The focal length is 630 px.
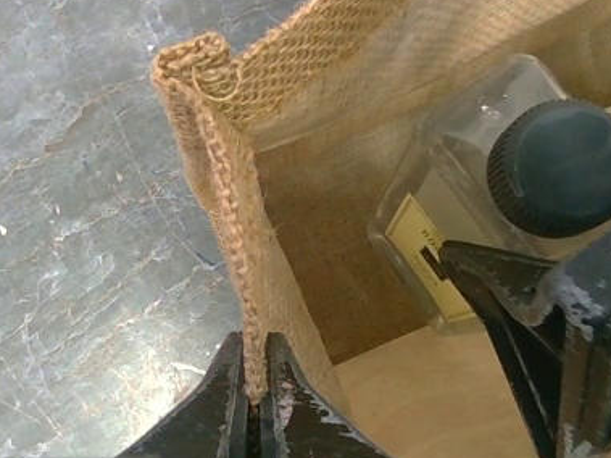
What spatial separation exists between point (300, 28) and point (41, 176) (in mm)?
284

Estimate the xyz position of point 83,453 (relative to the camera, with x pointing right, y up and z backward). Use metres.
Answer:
(-0.125, -0.126, -0.339)

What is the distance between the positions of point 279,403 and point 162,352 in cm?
26.3

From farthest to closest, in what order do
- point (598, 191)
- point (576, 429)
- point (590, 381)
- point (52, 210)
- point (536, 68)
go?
point (52, 210) > point (536, 68) > point (598, 191) > point (576, 429) > point (590, 381)

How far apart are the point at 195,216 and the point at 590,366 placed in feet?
0.892

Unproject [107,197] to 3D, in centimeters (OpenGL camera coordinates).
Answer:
(-11.2, 1.8, -35.1)

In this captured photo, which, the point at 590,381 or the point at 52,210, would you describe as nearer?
the point at 590,381

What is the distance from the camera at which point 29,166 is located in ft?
1.144

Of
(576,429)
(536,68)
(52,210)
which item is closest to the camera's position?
(576,429)

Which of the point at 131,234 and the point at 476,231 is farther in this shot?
the point at 131,234

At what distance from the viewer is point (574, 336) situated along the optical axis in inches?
4.16

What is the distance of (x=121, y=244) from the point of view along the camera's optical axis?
0.350 m

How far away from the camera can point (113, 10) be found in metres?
0.360

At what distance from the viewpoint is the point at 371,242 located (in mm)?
334

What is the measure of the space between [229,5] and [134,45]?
0.059 meters

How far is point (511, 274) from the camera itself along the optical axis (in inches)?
6.33

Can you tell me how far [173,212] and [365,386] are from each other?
0.143 meters

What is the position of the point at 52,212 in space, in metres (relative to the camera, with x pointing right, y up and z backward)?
(-0.143, 0.010, -0.348)

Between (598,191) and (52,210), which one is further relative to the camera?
(52,210)

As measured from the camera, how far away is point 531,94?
19.4 centimetres

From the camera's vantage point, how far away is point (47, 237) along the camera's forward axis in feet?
1.137

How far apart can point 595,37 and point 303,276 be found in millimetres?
214

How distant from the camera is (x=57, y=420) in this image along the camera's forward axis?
13.35 inches
